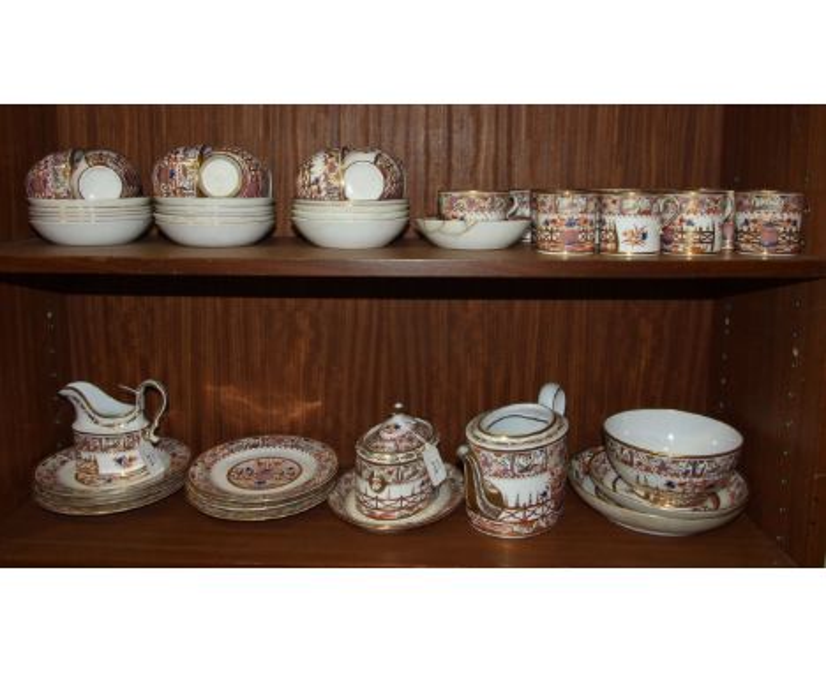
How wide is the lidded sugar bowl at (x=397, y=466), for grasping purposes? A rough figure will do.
10cm
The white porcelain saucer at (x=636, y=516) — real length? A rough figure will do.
20cm
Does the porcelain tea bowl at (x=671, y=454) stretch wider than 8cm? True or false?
true
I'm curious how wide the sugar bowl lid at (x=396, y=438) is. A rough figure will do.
10cm
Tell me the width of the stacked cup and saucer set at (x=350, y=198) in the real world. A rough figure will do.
13cm
